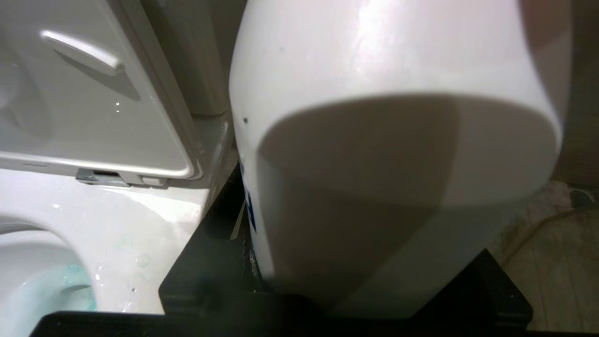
What depth would a depth sensor at the camera report for the spot at (134,144) (centimeters)? Round it.
Answer: 28 centimeters
which of the spot at (581,296) and the spot at (32,27) does the camera see from farther away
Answer: the spot at (581,296)
Could you work out the distance between the spot at (581,296) and the spot at (17,265) (centimeters)? Round it.
Answer: 113 centimeters
